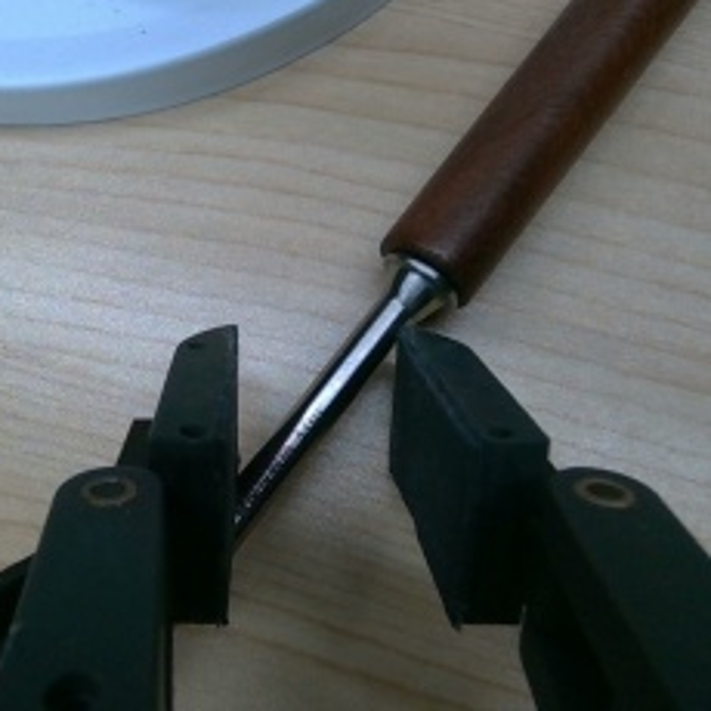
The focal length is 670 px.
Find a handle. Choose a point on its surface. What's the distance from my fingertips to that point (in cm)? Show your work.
Where the fingertips would meet: at (314, 379), depth ~ 11.2 cm
Handle: at (455, 230), depth ~ 10.4 cm
Ahead = object depth - fingertip depth = 10.4 - 11.2 = -0.8 cm
Right of the fingertips ~ 2.1 cm
Down from the fingertips ~ -2.4 cm
Distance = sqrt(ahead**2 + right**2 + down**2) = sqrt((-0.8)**2 + 2.1**2 + (-2.4)**2) = 3.3 cm
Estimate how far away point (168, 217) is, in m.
0.128
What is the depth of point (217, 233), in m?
0.126
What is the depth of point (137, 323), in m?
0.123
